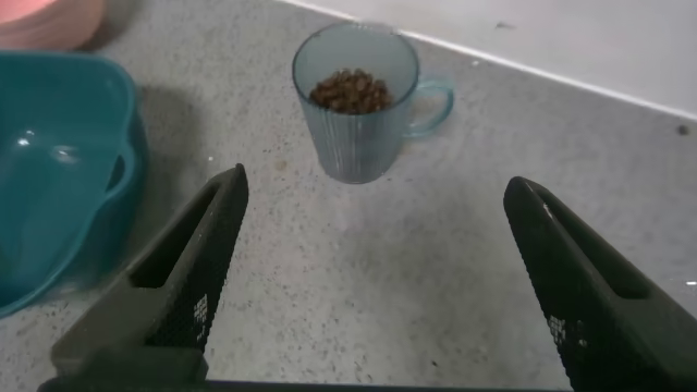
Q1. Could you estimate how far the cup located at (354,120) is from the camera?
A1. The camera sees the cup located at (354,120) at a depth of 22.5cm.

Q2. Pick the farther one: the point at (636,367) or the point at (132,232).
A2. As for the point at (636,367) and the point at (132,232), the farther away is the point at (132,232).

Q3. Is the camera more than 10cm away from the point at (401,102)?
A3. yep

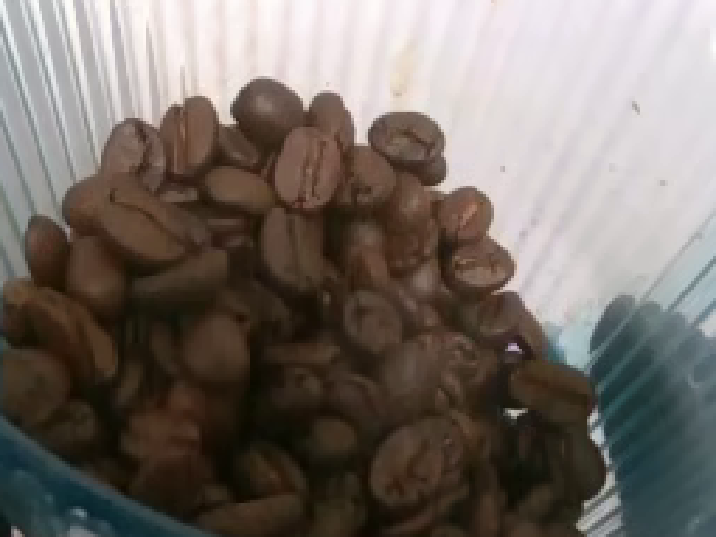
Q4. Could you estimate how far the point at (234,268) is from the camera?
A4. The camera sees the point at (234,268) at a depth of 11.9cm.

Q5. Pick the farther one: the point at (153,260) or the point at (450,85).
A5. As for the point at (153,260) and the point at (450,85), the farther away is the point at (450,85).

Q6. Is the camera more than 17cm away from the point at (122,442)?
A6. nope

